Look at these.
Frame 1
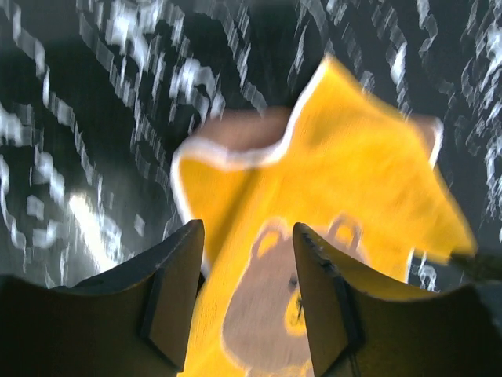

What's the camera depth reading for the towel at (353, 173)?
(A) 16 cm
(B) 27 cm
(B) 27 cm

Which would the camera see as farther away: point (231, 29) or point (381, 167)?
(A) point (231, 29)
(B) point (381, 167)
(B) point (381, 167)

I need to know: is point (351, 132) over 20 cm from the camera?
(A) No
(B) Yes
(B) Yes

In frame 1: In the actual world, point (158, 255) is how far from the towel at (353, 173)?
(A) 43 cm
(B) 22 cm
(B) 22 cm

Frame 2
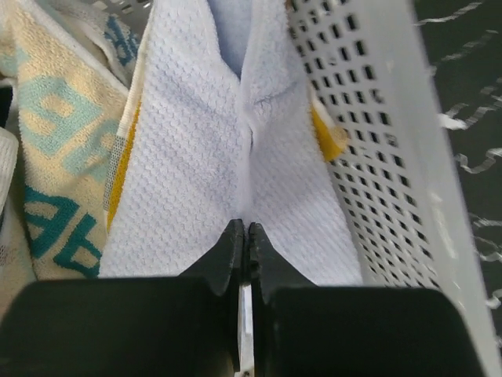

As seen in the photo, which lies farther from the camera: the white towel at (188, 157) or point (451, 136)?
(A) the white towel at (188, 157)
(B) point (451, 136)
(B) point (451, 136)

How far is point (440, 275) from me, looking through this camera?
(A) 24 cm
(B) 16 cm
(B) 16 cm

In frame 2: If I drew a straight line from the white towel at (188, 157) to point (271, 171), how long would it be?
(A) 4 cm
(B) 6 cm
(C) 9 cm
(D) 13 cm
(A) 4 cm

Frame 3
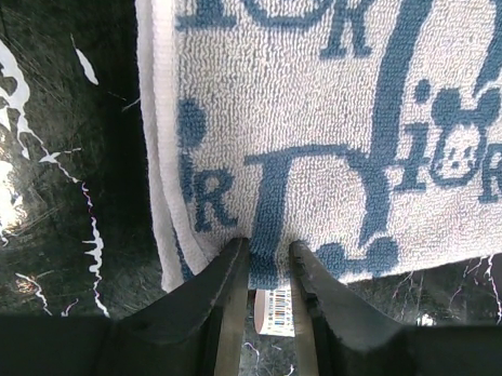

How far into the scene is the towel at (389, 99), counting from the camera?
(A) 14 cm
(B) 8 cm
(A) 14 cm

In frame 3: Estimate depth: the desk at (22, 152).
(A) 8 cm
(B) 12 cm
(B) 12 cm

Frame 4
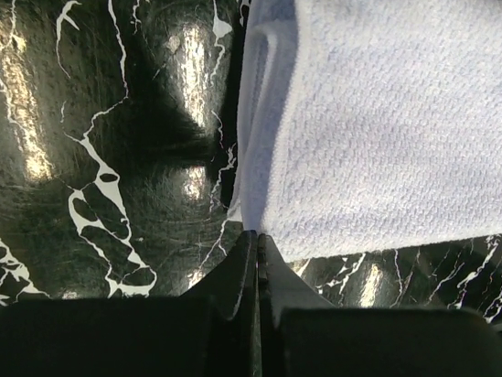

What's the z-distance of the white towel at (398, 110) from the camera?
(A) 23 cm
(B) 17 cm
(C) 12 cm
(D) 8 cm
(B) 17 cm

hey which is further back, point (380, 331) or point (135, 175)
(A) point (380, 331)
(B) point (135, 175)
(B) point (135, 175)

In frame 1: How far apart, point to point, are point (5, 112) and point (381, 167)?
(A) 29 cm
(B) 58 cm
(A) 29 cm

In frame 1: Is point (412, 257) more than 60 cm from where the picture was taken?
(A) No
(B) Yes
(A) No

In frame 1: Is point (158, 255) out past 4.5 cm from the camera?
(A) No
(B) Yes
(B) Yes

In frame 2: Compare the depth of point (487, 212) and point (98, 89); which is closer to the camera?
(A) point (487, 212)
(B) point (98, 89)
(B) point (98, 89)

